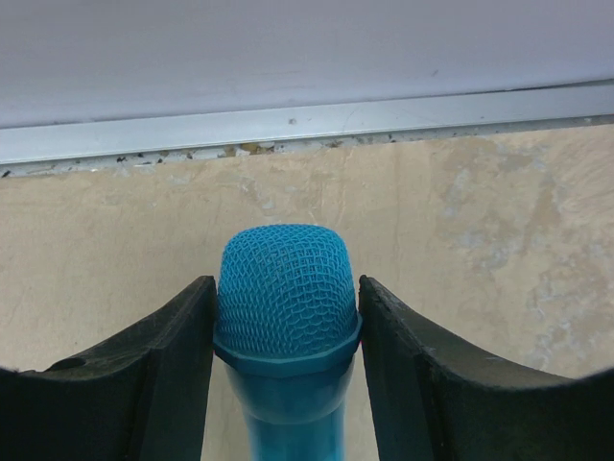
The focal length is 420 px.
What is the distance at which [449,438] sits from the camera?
0.063m

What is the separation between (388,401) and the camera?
0.096 m

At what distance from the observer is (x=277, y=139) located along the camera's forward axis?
24.4 centimetres

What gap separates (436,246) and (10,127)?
24.8cm

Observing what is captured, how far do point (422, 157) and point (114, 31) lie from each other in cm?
18.1

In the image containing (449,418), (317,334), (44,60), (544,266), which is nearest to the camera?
(449,418)

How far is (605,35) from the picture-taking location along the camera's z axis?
0.258 meters

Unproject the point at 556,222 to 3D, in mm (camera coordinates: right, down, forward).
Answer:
(152, -5, 258)

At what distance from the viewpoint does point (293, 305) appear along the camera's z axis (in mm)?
111

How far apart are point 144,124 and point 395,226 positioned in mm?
154

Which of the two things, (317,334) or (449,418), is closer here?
(449,418)

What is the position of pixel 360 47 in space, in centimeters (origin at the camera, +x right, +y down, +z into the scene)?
(2.9, -10.1, 23.3)

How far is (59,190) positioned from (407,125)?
0.202 m

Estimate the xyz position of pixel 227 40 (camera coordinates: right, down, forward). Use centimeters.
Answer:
(-4.2, -10.0, 21.8)

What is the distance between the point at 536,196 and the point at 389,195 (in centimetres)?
9.4

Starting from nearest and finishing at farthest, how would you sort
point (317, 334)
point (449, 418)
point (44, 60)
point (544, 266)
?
point (449, 418), point (317, 334), point (44, 60), point (544, 266)

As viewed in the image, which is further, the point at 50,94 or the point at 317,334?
the point at 50,94

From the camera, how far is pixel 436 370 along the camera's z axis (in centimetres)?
6.8

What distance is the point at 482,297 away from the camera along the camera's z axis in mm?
243

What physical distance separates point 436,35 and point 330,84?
0.212 feet

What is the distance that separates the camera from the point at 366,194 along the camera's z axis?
0.242 m

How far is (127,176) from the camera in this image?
0.734ft

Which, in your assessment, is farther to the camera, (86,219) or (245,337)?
(86,219)
